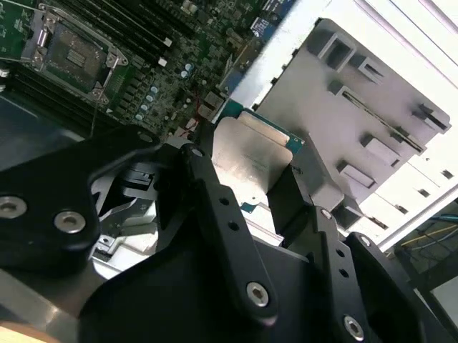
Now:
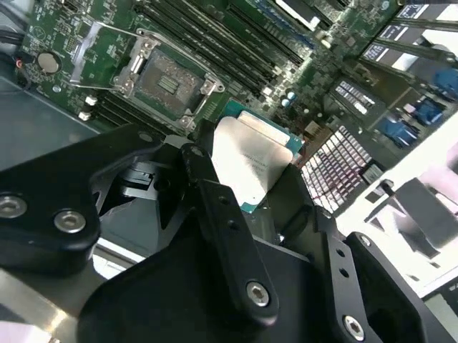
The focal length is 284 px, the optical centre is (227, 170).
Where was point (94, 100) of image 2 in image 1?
[5, 72]
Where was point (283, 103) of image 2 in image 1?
[182, 75]
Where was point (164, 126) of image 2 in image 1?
[78, 99]
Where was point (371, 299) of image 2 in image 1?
on the gripper
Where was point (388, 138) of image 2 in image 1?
hidden
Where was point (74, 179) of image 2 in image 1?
on the gripper
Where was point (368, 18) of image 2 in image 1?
out of view
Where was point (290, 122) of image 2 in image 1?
[194, 94]
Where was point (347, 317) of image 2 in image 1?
on the gripper
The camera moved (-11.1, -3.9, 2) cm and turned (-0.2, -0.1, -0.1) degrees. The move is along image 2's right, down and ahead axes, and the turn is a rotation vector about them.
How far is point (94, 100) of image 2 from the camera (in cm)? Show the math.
Match in image 1: (5, 72)
Lens distortion: small
Without the rotation = (5, 72) rotated by (0.2, 0.1, 0.1) degrees = (6, 71)
Shift in x = 6 - 94 = -88 px
Pixels from centre = 6 - 227 = -221 px
Depth = (focal length * move right - pixels from centre * move ahead) / shift = (284 * (-11.1) - (-221) * 2) / (-88) = (-3152.4 - (-442)) / (-88) = -2710.4 / (-88) = 30.8 cm
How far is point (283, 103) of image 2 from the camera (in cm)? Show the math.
Match in image 1: (182, 75)
Lens distortion: small
Without the rotation = (182, 75) rotated by (0.2, 0.1, 0.1) degrees = (183, 74)
Shift in x = 183 - 283 = -100 px
Pixels from centre = 183 - 227 = -44 px
Depth = (focal length * move right - pixels from centre * move ahead) / shift = (284 * (-11.1) - (-44) * 2) / (-100) = (-3152.4 - (-88)) / (-100) = -3064.4 / (-100) = 30.6 cm
